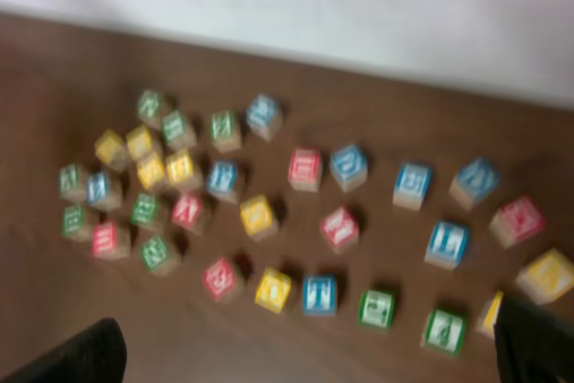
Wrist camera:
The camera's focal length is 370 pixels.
are my fingertips left of the cube seen at (448, 241)? Reply YES or NO. YES
Taking the cube seen at (448, 241) as reference, does the wooden block seen at (340, 227) lie to the right or left of it in the picture? left
Will the fingertips stop short of the wooden block seen at (340, 227) if the gripper is pushed forward 14 centimetres? Reply YES or NO. YES
